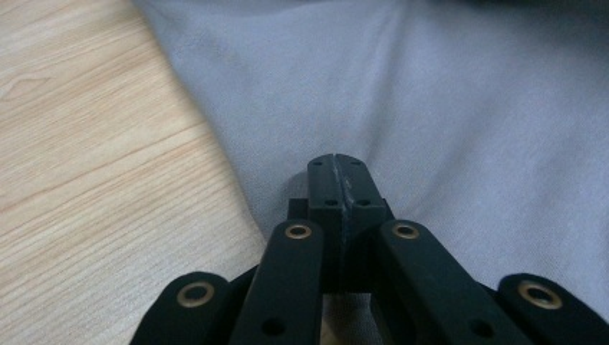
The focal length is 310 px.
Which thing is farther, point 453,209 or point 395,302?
point 453,209

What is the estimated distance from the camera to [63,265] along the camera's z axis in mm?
106

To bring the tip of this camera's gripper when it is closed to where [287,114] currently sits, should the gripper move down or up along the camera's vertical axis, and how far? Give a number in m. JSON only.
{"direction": "up", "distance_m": 0.030}

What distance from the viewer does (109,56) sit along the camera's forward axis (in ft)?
0.514

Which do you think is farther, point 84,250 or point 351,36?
point 351,36

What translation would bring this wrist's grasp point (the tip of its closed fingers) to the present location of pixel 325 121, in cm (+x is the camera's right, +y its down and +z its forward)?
(-0.2, -2.7, 0.6)

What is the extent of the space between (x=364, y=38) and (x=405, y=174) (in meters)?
0.080

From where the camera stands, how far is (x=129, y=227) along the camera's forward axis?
4.41 inches

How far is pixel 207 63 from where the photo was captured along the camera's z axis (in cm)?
13.5

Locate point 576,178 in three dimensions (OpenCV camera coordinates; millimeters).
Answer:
(105, 2, 119)

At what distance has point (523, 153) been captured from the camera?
0.125 m

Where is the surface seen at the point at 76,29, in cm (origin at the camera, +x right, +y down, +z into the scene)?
(-12.4, -7.8, 16.8)

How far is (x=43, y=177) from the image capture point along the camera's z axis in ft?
0.403

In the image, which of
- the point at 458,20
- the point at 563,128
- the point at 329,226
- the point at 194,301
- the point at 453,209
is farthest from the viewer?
the point at 458,20

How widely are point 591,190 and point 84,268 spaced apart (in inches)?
7.25

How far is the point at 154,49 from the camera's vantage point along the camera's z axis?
158 mm

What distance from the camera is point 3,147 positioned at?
130 mm

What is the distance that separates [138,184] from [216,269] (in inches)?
1.86

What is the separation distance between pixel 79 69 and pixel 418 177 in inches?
6.51

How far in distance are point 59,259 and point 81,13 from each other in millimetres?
144

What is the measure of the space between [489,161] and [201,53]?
0.128m

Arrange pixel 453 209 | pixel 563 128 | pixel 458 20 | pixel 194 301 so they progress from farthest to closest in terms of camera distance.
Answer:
pixel 458 20
pixel 563 128
pixel 453 209
pixel 194 301

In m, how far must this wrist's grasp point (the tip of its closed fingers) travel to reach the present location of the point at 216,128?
0.051

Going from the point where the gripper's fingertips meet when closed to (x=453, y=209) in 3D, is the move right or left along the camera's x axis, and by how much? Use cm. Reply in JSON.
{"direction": "right", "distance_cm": 3.8}

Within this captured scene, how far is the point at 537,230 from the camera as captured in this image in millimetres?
94

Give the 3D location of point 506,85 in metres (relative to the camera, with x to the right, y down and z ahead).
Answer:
(0.094, -0.041, 0.144)

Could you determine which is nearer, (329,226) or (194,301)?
(194,301)
